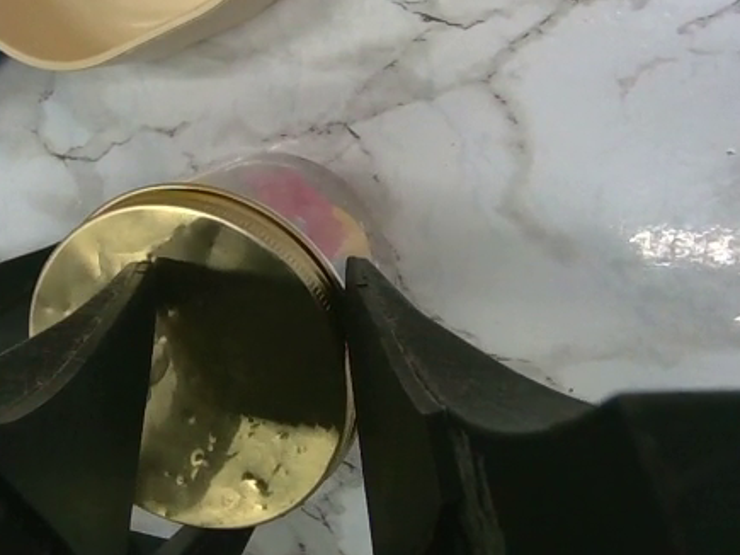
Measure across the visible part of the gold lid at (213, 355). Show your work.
Actual size ≈ 8.0 cm
Endpoints: (117, 199), (304, 500)
Apparent size = √((304 - 117)² + (500 - 199)²) = 354 px
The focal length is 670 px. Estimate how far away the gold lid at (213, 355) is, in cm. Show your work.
Distance = focal length · actual size / apparent size = 670 · 8.0 / 354 = 15.1 cm
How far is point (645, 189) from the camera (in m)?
0.175
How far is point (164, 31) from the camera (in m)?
0.161
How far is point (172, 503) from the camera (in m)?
0.160
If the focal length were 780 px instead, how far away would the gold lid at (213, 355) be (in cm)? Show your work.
Distance = focal length · actual size / apparent size = 780 · 8.0 / 354 = 17.6 cm
